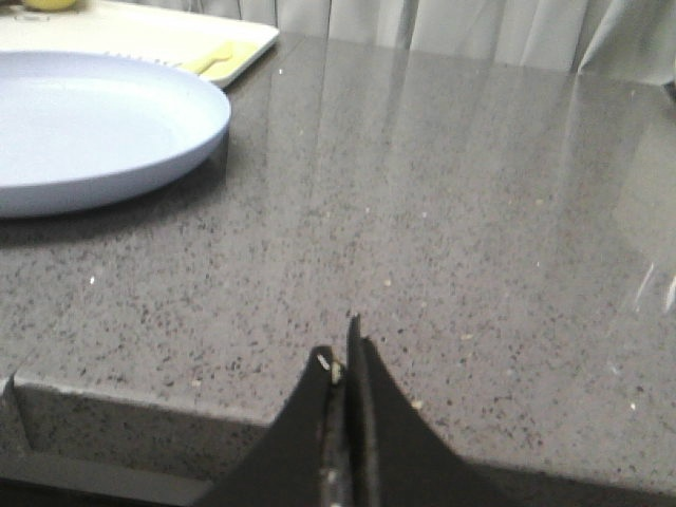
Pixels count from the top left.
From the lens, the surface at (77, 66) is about 15.9 in away.
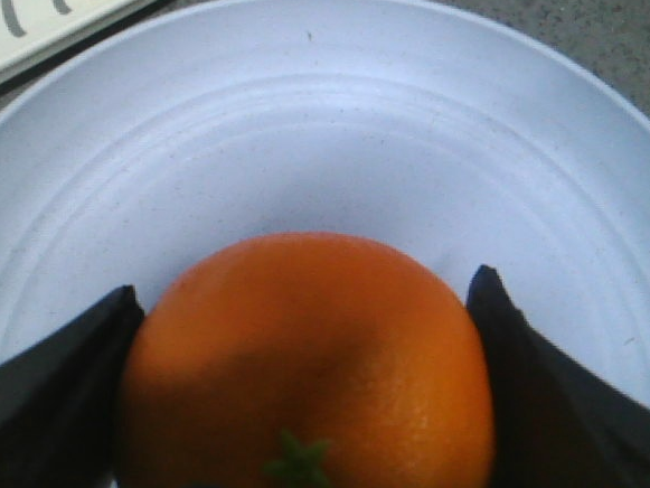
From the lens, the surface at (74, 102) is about 6.1 in away.
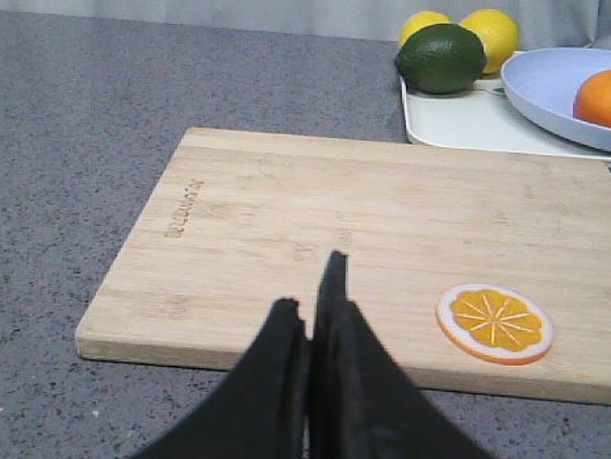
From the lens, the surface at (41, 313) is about 13.9 in away.
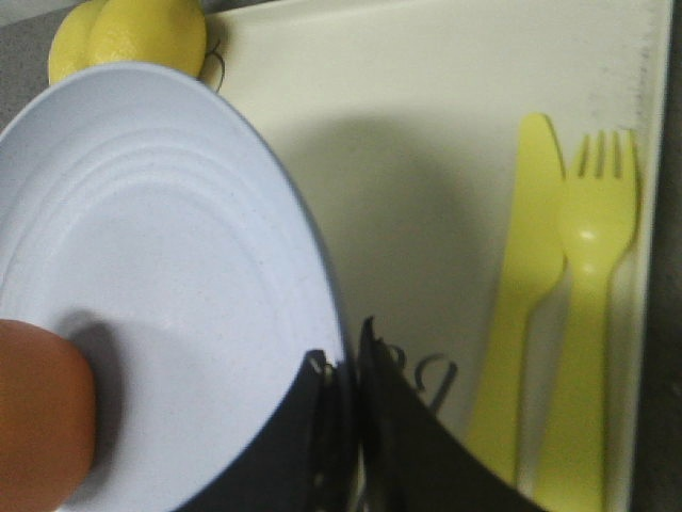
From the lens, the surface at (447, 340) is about 8.3 in away.
